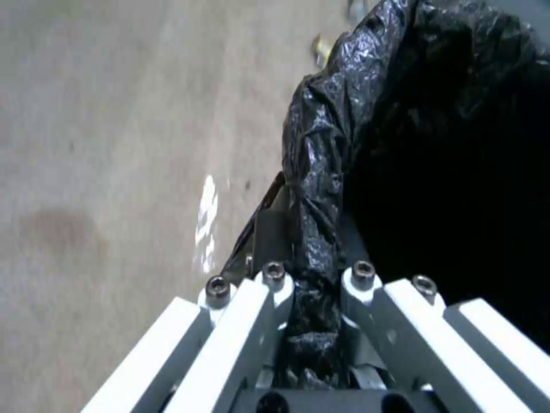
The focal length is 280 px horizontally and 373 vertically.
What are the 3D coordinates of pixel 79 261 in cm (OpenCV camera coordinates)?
(-25.2, 5.4, 35.5)

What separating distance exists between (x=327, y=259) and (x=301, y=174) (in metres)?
0.026

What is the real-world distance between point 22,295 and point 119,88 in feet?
0.923

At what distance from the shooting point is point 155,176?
0.437 metres

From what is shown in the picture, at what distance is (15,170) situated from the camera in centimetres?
36.8

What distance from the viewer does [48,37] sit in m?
0.474

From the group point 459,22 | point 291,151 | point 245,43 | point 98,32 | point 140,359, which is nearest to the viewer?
point 140,359

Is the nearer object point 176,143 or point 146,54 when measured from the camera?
point 176,143

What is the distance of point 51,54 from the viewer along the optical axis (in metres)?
0.462

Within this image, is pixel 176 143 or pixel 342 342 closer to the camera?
pixel 342 342

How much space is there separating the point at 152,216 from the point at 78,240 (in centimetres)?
9.3

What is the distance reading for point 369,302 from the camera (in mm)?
84

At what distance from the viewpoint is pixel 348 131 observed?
118 mm

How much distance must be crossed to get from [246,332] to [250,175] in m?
0.437

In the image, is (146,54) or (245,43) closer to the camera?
(146,54)

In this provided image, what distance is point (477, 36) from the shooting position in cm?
15.1

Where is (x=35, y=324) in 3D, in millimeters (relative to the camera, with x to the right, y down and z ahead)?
(-276, 102, 317)

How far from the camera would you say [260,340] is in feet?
0.254

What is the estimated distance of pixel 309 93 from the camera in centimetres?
11.8

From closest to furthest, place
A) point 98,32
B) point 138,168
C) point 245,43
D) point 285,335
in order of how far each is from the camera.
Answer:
1. point 285,335
2. point 138,168
3. point 98,32
4. point 245,43

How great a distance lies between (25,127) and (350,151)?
1.582ft

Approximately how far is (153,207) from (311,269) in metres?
0.378

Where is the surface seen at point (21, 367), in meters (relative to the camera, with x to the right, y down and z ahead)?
(-0.277, 0.132, 0.301)
